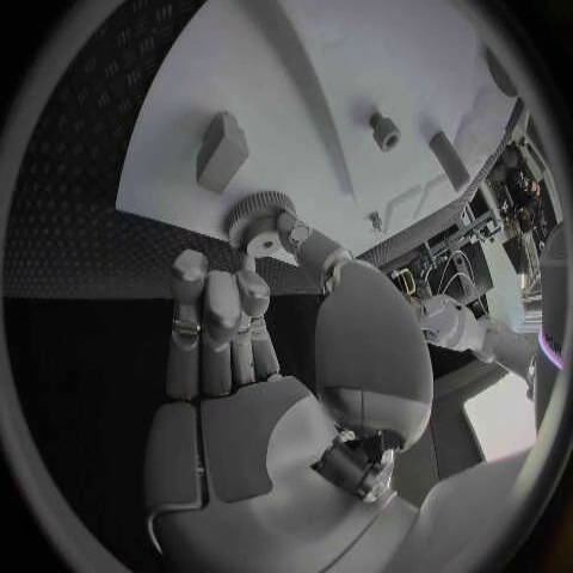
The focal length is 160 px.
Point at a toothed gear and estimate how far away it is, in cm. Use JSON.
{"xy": [259, 205], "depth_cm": 10.6}
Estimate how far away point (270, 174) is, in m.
0.10
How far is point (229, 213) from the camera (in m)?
0.12
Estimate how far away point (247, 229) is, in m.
0.12
